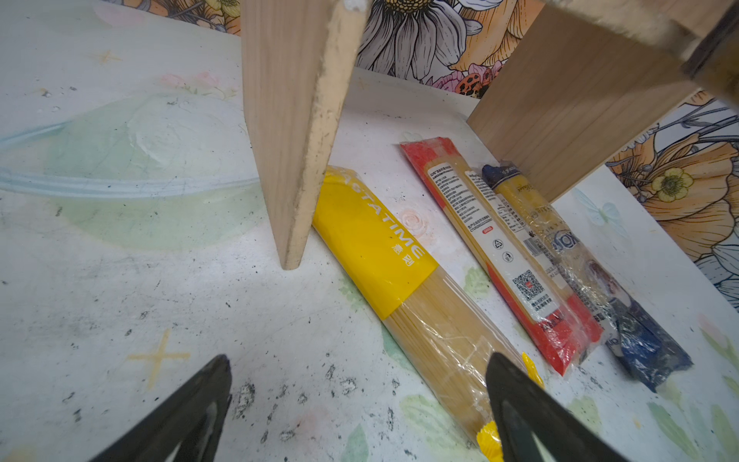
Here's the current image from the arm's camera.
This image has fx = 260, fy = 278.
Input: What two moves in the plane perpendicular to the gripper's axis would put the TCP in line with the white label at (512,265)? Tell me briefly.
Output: You'd move 160 millimetres right and 70 millimetres down.
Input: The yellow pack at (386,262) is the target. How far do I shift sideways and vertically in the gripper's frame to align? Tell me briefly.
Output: The gripper should go 24 millimetres right and 38 millimetres down.
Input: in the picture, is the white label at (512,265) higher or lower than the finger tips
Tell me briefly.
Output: The white label at (512,265) is higher in the picture.
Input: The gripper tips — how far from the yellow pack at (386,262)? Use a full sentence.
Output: From the fingertips, the distance to the yellow pack at (386,262) comes to 129 millimetres.
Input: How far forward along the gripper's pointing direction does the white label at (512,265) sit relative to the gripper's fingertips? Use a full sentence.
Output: The axial distance from the jaws to the white label at (512,265) is 159 millimetres.
